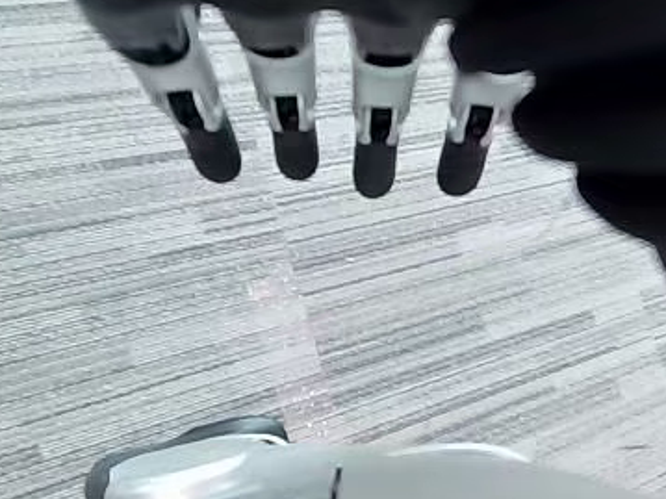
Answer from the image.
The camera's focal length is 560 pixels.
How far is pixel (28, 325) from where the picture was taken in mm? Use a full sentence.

The range from the camera to pixel (28, 325) is 536 mm.

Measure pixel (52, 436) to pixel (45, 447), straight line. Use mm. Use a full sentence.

Pixel (52, 436) and pixel (45, 447) are 11 mm apart.

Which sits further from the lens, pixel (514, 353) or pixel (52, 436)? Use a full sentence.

Between pixel (52, 436) and pixel (514, 353), the object deeper in the scene is pixel (514, 353).

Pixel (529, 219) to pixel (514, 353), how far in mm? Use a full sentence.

Between pixel (529, 219) and pixel (514, 353), the distance is 169 mm.

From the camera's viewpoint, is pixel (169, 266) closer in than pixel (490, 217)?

yep

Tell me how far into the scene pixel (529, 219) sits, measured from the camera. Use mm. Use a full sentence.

Looking through the camera, pixel (529, 219) is about 690 mm away.

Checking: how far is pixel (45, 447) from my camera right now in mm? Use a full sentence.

The estimated depth of pixel (45, 447) from the camera is 518 mm.

